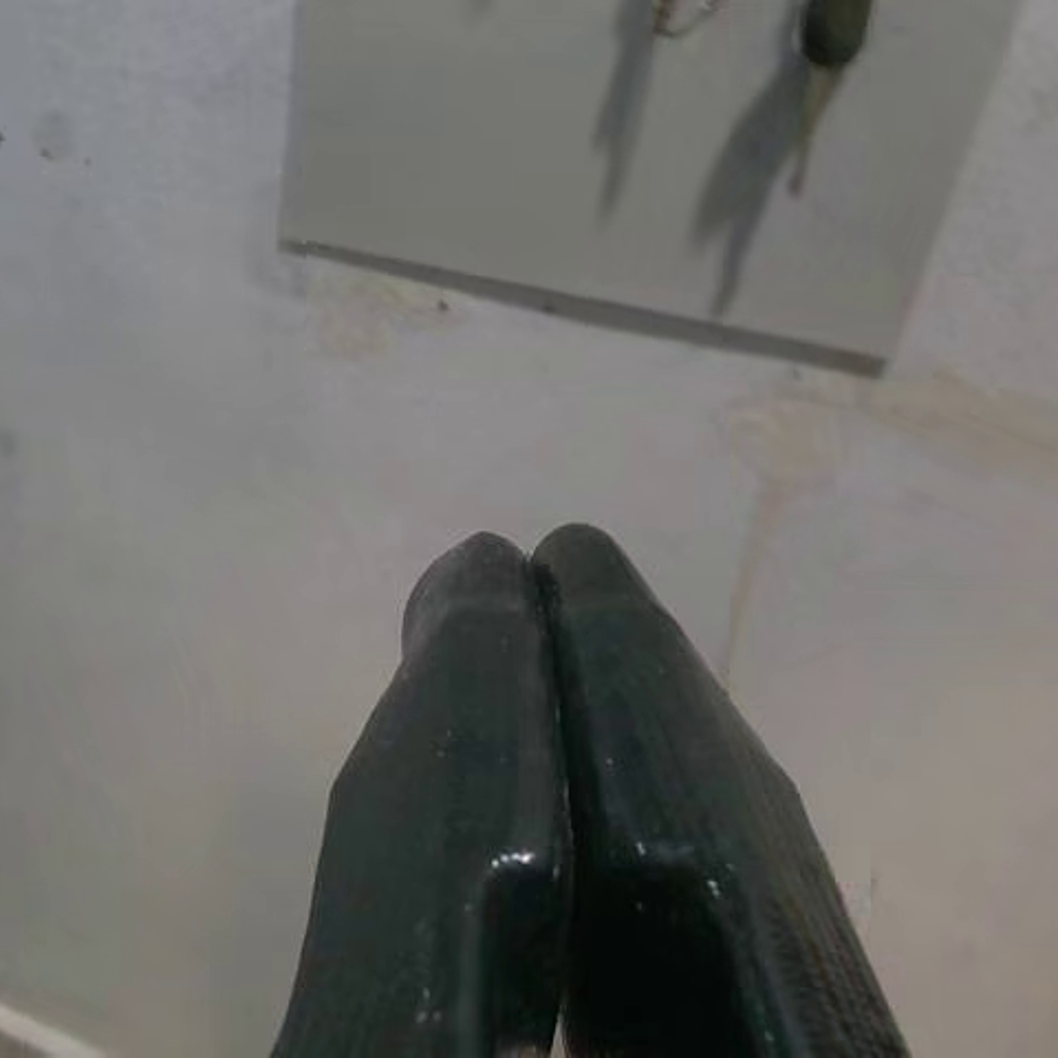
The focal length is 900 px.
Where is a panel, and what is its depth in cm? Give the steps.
Position in the image: (494, 157)
Edges: (283, 188), (953, 188)
Size in the image = 953 − 283 = 670 px
Physical size ≈ 30.5 cm
Distance from the camera = focal length × physical size ÷ size in the image = 900 × 30.5 ÷ 670 = 41.0 cm
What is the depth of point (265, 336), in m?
0.494
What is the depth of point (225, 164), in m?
0.465
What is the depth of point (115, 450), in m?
0.564
